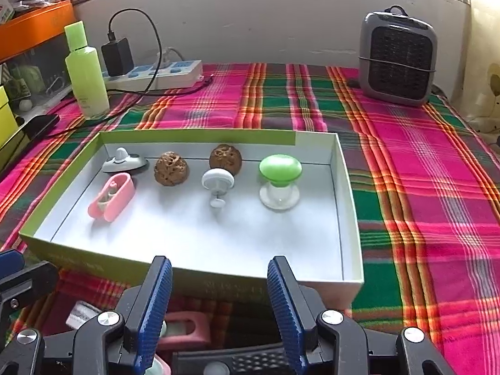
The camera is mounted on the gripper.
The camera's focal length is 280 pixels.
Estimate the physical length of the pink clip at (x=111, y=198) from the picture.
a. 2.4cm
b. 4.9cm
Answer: b.
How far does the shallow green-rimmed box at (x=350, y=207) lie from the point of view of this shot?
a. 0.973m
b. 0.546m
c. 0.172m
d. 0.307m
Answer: c.
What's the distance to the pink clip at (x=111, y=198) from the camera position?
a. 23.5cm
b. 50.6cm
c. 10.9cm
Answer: a.
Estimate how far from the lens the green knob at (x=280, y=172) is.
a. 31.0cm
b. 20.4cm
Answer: b.
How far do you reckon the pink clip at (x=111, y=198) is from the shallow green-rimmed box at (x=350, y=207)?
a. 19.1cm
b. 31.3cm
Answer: a.
